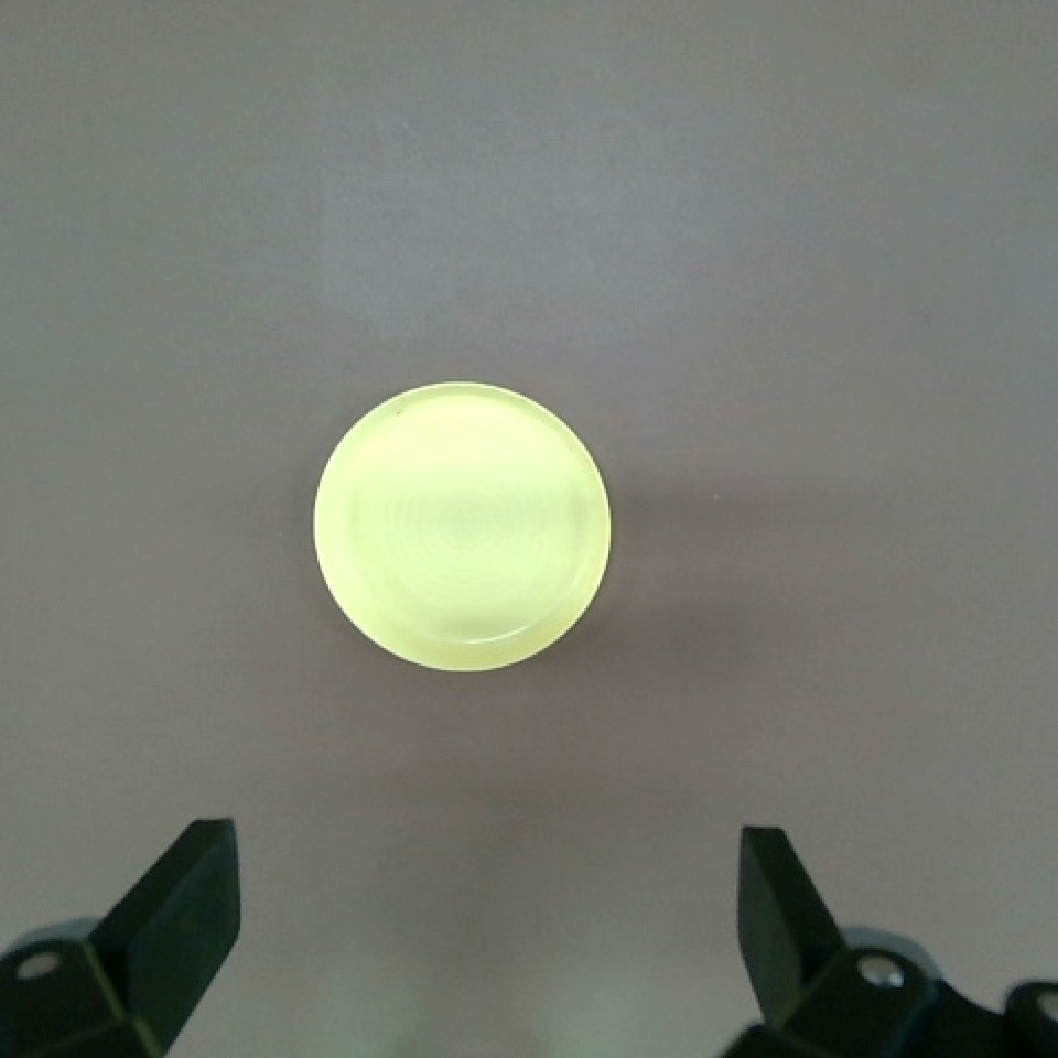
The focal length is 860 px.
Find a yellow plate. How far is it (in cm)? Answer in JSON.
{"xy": [461, 519], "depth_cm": 55.0}
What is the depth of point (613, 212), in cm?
51.5
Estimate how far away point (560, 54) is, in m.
0.50
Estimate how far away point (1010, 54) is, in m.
0.50
